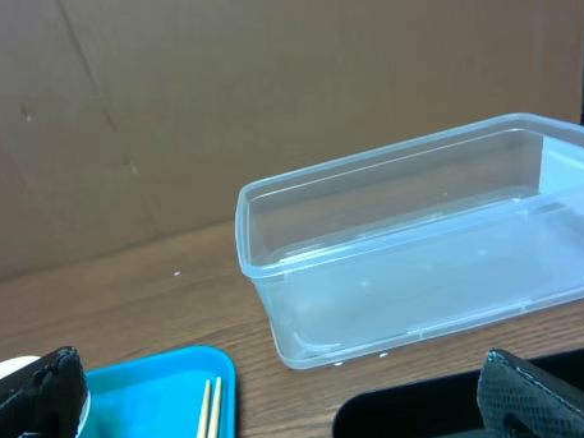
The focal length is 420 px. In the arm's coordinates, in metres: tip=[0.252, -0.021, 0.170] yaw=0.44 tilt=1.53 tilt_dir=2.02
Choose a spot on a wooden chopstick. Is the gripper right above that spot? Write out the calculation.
Wooden chopstick: at (205, 400)
Spot straight below the gripper: below the picture
Gap right in the picture ~ -0.108 m
Gap up in the picture ~ 0.159 m
Picture right, in the arm's axes = (cos(yaw), sin(yaw)) = (cos(0.44), sin(0.44)) = (0.905, 0.426)
Picture up, in the arm's axes = (-sin(yaw), cos(yaw)) = (-0.426, 0.905)
Move = gap right * picture right + gap up * picture up = -0.108 * (0.905, 0.426) + 0.159 * (-0.426, 0.905) = (-0.165, 0.098) m
Target = tip + move = (0.252, -0.021) + (-0.165, 0.098) = (0.087, 0.077) m
Distance to move = sqrt((-0.165)**2 + 0.098**2) = 0.192 m
Lined up (within 0.02 m)? 0.192 >= 0.02, so no
